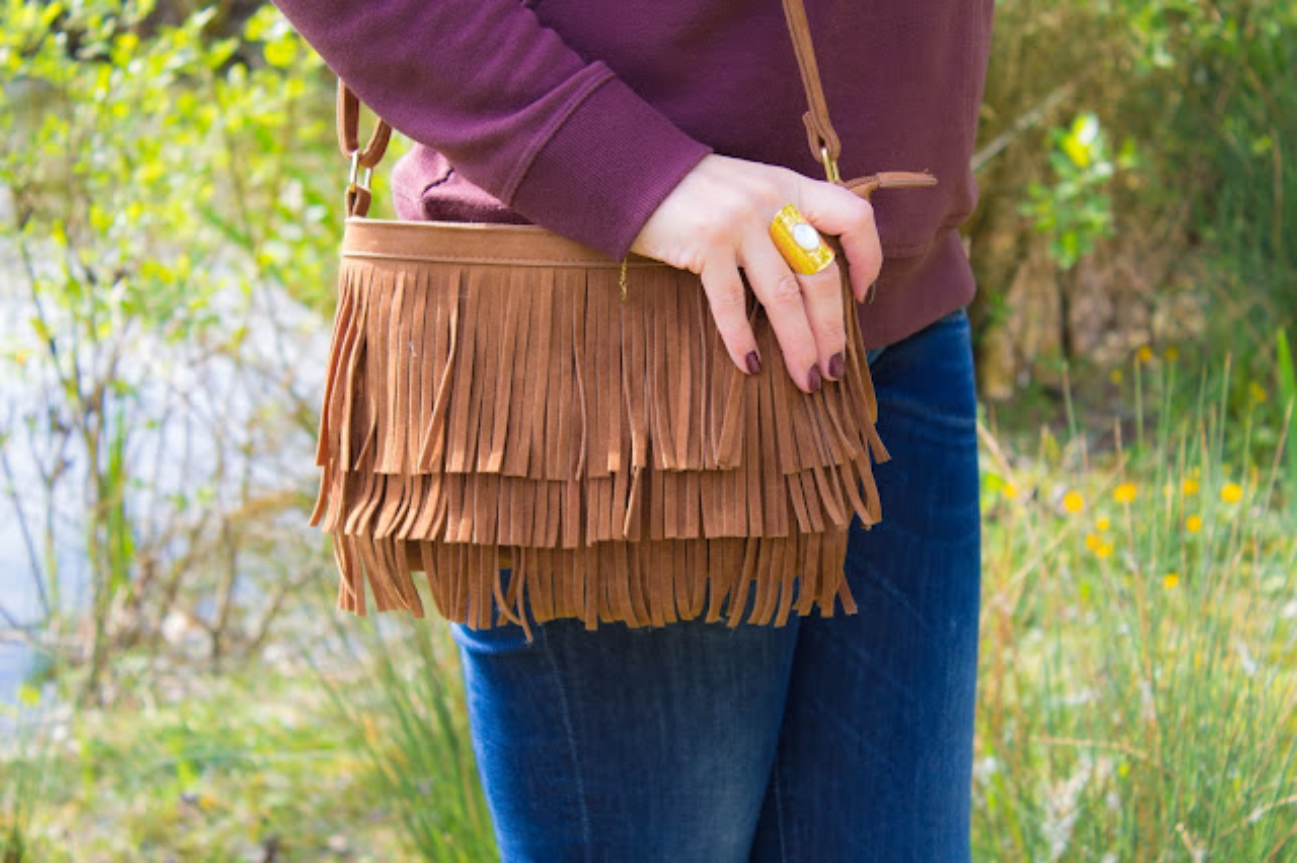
Tell me how far into the scene the bag fringe at (578, 448) sits, measured from the camera. Round it.
36 inches
The spot at pixel (548, 19) — depth? Round it.
35 inches
distance camera the spot at pixel (562, 345)
Round it.
36 inches
From this vantage point, how far off is the spot at pixel (929, 533)? Round it.
41 inches
What distance separates the spot at pixel (596, 385) from the camera? Round it.
36 inches
